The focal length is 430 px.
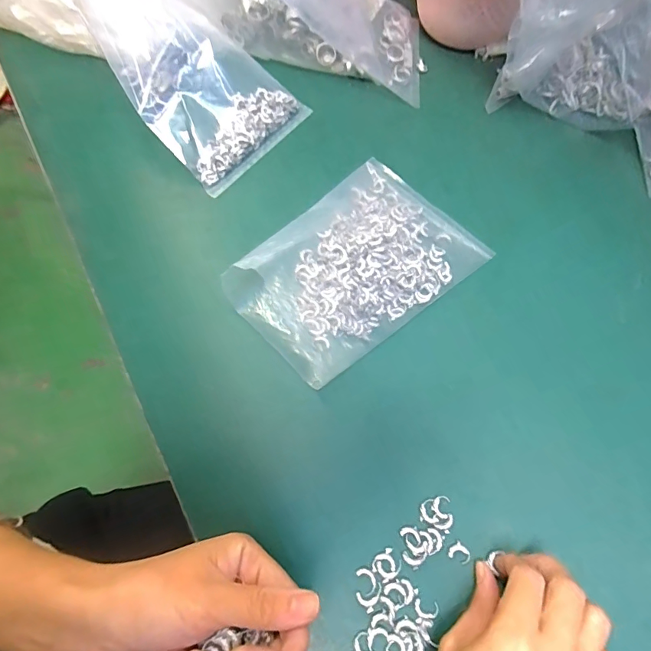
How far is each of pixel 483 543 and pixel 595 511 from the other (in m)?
0.08

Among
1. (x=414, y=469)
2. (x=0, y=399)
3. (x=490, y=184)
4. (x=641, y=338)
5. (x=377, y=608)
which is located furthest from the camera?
(x=0, y=399)

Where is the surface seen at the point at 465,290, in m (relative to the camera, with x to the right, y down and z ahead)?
(0.117, -0.029, 0.357)

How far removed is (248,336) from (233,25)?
13.90 inches

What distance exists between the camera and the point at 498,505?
290 millimetres

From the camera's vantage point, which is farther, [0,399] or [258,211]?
[0,399]

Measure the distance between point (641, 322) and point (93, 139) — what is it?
527mm

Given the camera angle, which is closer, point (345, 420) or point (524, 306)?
point (345, 420)

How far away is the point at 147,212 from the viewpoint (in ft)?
1.29

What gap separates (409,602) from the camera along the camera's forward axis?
10.48 inches

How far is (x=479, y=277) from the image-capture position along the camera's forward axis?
363 millimetres

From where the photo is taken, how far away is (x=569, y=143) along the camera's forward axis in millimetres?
426

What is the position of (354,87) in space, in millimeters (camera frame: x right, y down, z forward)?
(31, -257, 461)

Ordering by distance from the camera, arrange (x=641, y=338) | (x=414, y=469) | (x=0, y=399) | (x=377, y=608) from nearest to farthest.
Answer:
(x=377, y=608) → (x=414, y=469) → (x=641, y=338) → (x=0, y=399)

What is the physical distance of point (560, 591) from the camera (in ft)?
0.76

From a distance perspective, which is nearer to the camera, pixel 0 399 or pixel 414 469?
pixel 414 469

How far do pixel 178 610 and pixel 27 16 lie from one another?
1.948 feet

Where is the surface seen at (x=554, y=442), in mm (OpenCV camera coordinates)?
(164, 84, 305)

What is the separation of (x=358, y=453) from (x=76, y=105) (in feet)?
1.48

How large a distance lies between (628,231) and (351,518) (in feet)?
1.15

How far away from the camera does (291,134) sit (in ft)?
1.41

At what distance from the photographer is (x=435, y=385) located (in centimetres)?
32.1

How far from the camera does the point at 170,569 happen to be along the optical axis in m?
0.21
